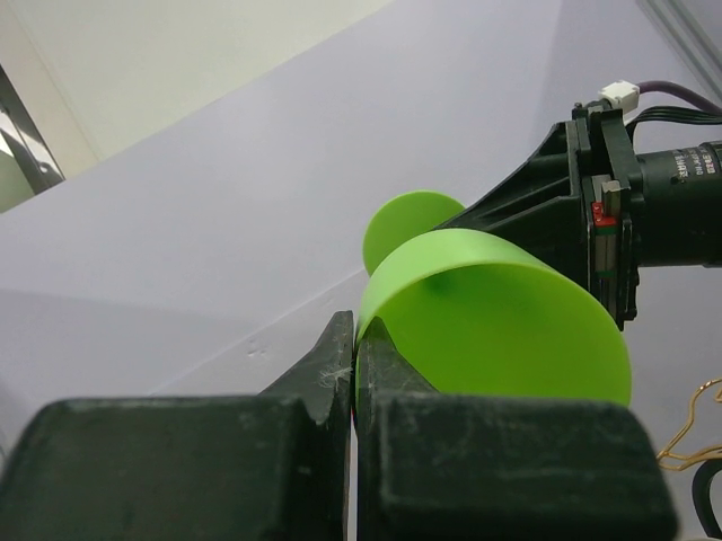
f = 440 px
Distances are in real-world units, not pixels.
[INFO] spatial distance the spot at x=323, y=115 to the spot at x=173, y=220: 28 cm
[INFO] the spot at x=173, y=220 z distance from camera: 66 cm
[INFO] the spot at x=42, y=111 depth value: 71 cm
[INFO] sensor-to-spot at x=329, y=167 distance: 68 cm
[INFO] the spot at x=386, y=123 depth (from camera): 69 cm
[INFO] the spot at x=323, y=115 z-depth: 68 cm
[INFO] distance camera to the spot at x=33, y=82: 71 cm
